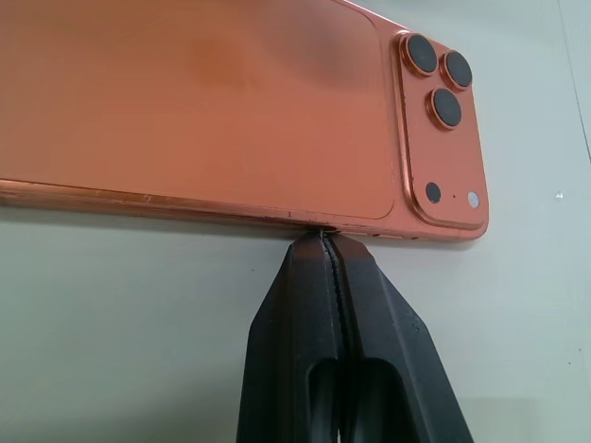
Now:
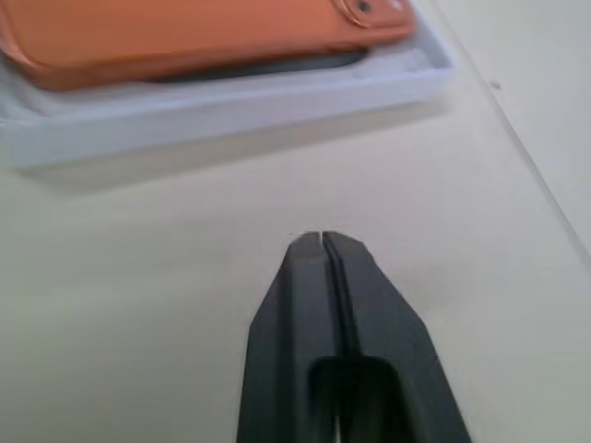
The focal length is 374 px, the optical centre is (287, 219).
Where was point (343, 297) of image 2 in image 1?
on the gripper
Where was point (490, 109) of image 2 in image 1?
out of view
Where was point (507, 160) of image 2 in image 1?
out of view
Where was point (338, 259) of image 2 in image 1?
on the gripper
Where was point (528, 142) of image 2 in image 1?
out of view
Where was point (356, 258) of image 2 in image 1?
on the gripper
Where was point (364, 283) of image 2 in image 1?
on the gripper
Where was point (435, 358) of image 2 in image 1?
on the gripper
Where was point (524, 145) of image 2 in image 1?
out of view
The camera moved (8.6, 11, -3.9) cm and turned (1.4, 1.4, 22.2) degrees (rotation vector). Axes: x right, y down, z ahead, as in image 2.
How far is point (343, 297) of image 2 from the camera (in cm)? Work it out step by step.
Same point in image 1: it moves with the camera, so can't triangulate
Depth: about 6.7 cm
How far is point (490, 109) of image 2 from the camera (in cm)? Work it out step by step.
Same point in image 1: out of view, so can't triangulate
Depth: about 22.1 cm
